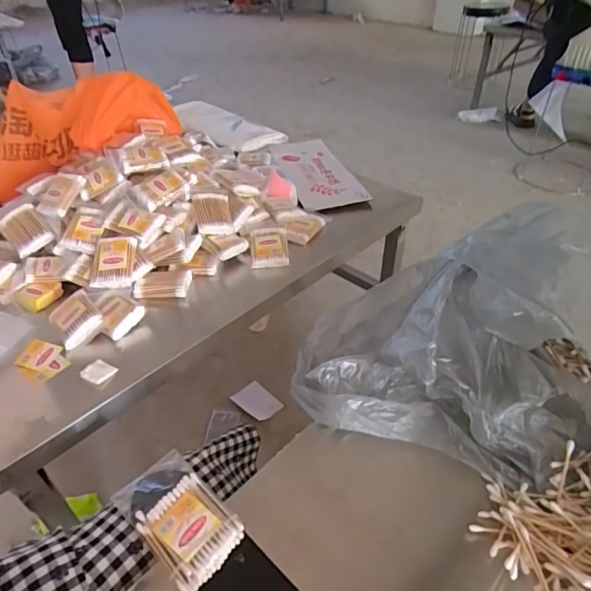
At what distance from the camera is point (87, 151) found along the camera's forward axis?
2.546ft

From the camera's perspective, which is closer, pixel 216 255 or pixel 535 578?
pixel 535 578

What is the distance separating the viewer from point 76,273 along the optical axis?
0.625 meters

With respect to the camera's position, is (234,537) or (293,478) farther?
(293,478)

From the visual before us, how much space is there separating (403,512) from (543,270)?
272 mm

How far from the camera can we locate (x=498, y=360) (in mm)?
434

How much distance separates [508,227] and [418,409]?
0.817ft

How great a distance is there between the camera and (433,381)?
1.403ft

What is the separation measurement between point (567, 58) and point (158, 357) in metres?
1.925

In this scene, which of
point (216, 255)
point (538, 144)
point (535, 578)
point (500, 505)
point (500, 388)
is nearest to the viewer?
point (535, 578)

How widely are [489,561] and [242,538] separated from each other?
0.199 meters

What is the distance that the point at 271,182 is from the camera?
2.799 ft

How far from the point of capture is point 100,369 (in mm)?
521

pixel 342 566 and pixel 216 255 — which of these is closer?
pixel 342 566

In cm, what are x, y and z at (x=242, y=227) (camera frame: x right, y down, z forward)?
(-8.6, -11.1, 72.7)

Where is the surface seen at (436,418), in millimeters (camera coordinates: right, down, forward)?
(142, 123, 445)

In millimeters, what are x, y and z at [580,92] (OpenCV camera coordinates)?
(1507, -1072, 2350)

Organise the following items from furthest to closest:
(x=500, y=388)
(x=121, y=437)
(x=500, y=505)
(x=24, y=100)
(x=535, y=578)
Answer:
(x=121, y=437) → (x=24, y=100) → (x=500, y=388) → (x=500, y=505) → (x=535, y=578)

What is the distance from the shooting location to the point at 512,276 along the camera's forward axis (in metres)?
0.445

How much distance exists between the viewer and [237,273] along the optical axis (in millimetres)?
698

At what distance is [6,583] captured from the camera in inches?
12.76

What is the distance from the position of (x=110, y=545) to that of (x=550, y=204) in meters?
0.582

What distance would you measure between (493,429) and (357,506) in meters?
0.139
